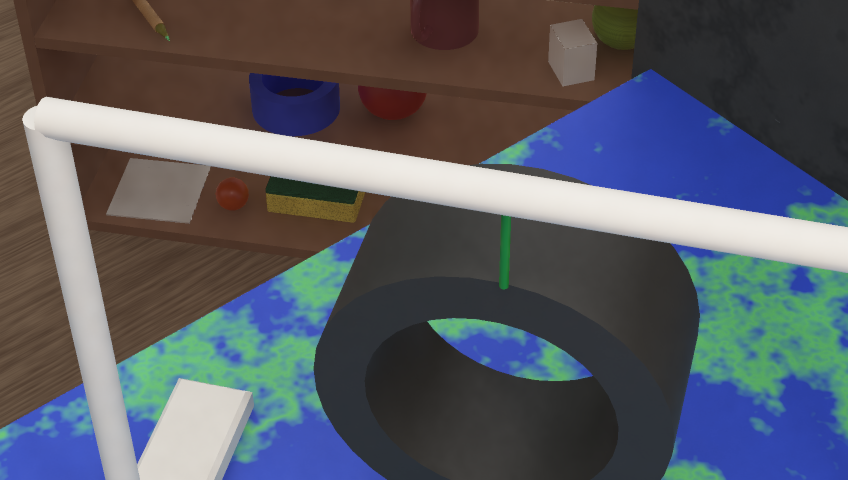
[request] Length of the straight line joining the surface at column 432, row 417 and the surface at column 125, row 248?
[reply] 156.1cm
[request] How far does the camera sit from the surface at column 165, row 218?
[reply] 204.7cm
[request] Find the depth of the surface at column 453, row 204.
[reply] 42.0cm
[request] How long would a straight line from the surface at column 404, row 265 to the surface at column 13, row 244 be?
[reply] 166.1cm
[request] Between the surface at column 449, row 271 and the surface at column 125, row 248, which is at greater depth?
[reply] the surface at column 125, row 248
